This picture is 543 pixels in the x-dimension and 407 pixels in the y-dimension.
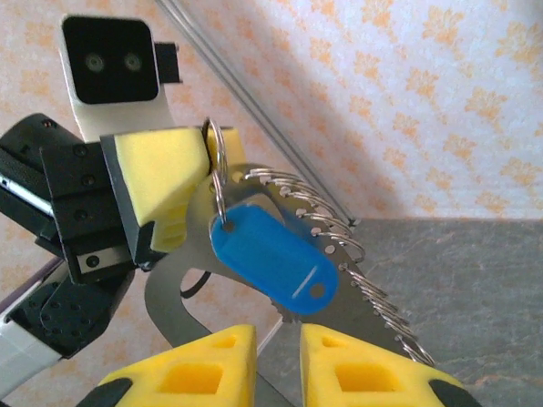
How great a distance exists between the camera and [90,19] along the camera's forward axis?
0.564ft

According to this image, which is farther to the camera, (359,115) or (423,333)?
(359,115)

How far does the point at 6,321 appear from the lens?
28.0cm

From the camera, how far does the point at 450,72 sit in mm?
484

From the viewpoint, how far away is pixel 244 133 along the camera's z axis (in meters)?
0.88

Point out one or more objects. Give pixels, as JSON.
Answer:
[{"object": "key", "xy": [271, 260]}, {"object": "keyring", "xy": [161, 299]}]

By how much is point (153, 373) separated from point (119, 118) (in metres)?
0.16

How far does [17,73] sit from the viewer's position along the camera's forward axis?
68.5 cm

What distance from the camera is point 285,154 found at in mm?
918

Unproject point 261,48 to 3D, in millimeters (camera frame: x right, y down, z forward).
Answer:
(-19, -314, 722)

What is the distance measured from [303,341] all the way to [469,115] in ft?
1.77

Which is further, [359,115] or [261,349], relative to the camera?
[261,349]

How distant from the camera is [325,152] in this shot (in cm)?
84.5

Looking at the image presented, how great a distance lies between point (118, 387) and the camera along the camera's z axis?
0.202ft

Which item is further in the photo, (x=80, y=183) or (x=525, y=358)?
(x=525, y=358)

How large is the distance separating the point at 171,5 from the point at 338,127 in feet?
1.50

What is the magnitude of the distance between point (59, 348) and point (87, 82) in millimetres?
219

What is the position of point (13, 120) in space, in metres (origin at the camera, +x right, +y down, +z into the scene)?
(-0.490, -0.157, 0.680)
